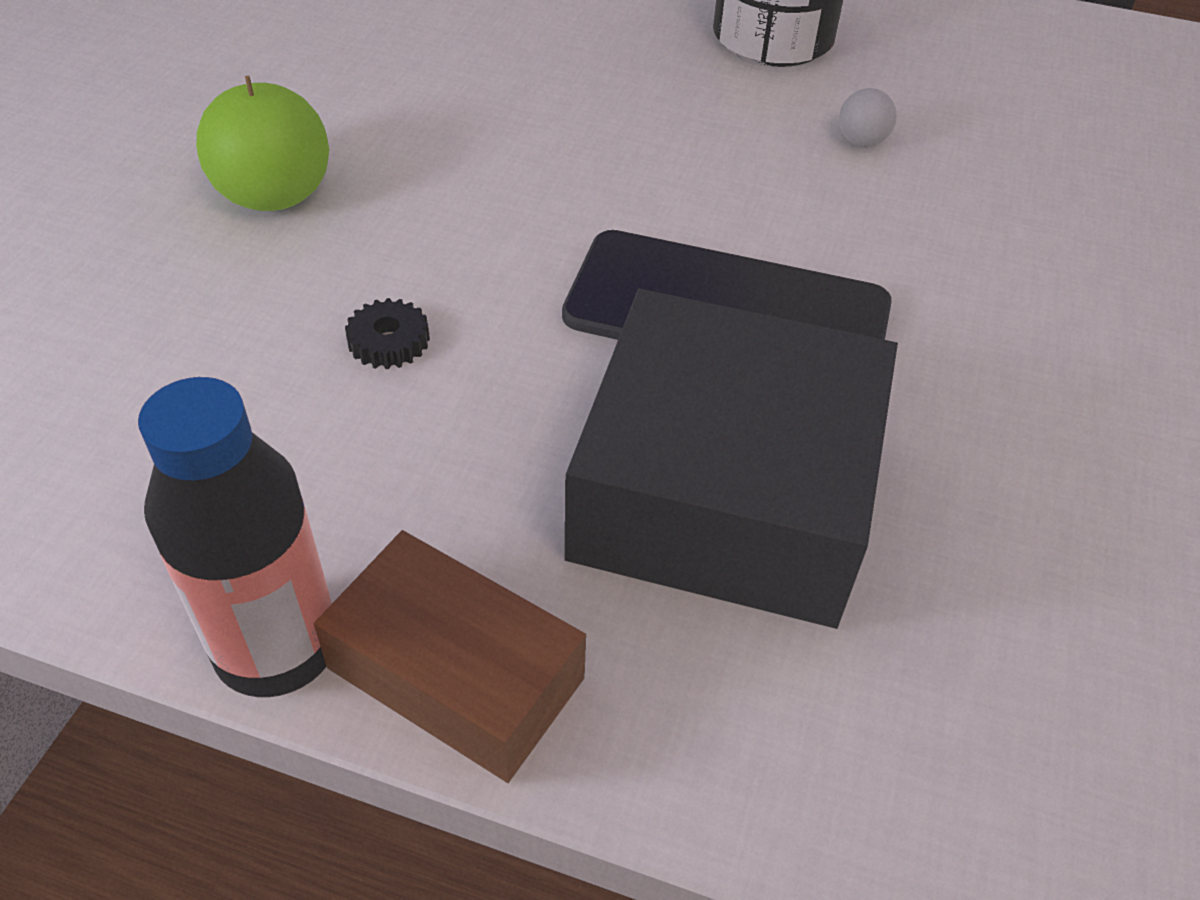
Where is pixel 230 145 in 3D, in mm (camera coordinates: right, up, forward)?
(-184, 152, 548)

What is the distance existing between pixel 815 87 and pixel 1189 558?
375 mm

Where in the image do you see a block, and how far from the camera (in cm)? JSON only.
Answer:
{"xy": [453, 653], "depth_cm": 38.5}

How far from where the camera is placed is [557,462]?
19.10 inches

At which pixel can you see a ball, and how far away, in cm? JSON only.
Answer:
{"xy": [867, 117], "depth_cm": 62.7}

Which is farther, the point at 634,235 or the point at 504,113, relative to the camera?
the point at 504,113

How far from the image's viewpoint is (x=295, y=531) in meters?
0.36

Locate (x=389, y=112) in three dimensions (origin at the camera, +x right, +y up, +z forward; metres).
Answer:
(-0.126, 0.202, 0.659)

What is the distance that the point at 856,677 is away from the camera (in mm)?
420

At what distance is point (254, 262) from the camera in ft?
1.86

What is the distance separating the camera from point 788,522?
39.6 cm

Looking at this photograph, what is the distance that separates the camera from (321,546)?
17.79 inches

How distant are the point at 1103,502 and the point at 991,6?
44.3 centimetres

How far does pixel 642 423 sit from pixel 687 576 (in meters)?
0.06

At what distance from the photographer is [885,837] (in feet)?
1.25

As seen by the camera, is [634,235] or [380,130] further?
[380,130]

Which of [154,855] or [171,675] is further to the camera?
[154,855]

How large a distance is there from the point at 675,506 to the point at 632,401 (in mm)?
51

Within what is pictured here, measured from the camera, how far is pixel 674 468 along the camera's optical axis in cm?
41.0
